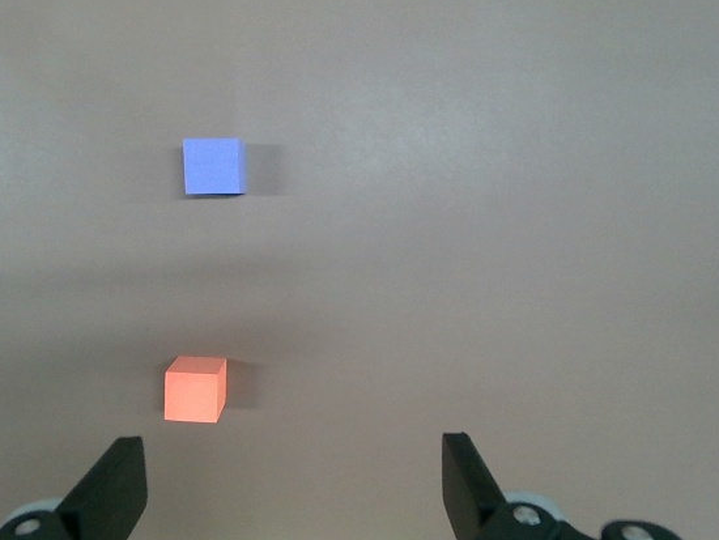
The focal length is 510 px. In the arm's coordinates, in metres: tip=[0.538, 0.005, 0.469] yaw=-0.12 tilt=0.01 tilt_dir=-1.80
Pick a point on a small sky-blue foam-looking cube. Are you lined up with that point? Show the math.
Small sky-blue foam-looking cube: at (215, 160)
Going straight down, the gripper lands at: (315, 260)
Offset right in the picture ≈ -0.106 m
Offset up in the picture ≈ 0.119 m
Picture right, in the arm's axes = (cos(yaw), sin(yaw)) = (cos(-0.12), sin(-0.12)) = (0.993, -0.120)
Picture up, in the arm's axes = (-sin(yaw), cos(yaw)) = (0.120, 0.993)
Move = offset right × picture right + offset up × picture up = -0.106 × (0.993, -0.120) + 0.119 × (0.120, 0.993) = (-0.091, 0.131) m
Target = tip + move = (0.538, 0.005) + (-0.091, 0.131) = (0.447, 0.136) m
Distance to move = √((-0.091)² + 0.131²) = 0.160 m
Lined up (within 0.02 m)? 0.160 ≥ 0.02, so no
